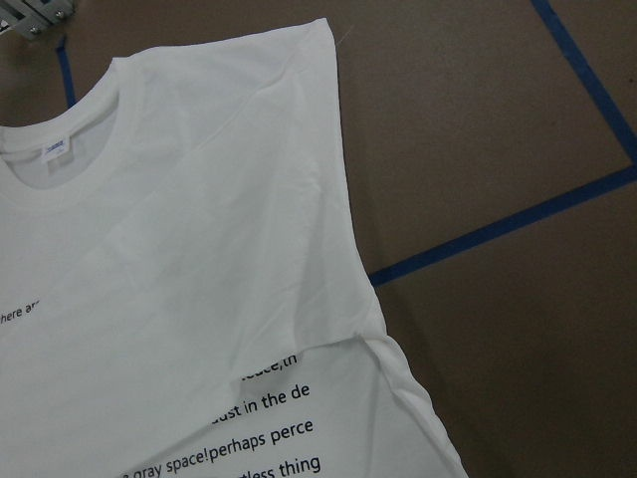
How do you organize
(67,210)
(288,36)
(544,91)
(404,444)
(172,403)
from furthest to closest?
(67,210), (288,36), (172,403), (544,91), (404,444)

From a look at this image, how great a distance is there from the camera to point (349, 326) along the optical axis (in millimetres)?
310

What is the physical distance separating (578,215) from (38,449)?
1.437 feet

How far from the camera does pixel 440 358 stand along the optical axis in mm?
297

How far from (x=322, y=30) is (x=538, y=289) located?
0.261 meters

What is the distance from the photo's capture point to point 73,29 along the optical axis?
1.544 feet

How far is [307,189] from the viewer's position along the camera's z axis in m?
0.348

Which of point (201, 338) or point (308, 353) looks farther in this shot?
point (201, 338)

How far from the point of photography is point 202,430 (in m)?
0.330

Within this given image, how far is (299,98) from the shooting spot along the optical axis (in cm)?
37.1

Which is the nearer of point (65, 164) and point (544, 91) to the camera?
point (544, 91)

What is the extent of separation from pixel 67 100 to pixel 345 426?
0.401 m

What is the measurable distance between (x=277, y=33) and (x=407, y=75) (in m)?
0.124

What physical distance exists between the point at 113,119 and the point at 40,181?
9.4cm

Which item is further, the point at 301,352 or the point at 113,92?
the point at 113,92

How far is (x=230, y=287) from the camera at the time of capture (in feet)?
1.144

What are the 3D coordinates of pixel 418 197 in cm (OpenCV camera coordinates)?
(7.0, -2.8, 32.6)

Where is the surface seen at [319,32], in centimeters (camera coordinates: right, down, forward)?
(0.0, -17.0, 38.0)

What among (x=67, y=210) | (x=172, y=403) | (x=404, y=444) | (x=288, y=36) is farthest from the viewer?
(x=67, y=210)

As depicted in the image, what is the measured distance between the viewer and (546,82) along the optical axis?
0.318 metres

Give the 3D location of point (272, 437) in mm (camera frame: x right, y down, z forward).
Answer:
(-32, 137, 315)

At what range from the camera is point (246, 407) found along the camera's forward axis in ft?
1.064

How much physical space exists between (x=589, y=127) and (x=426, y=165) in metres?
0.107
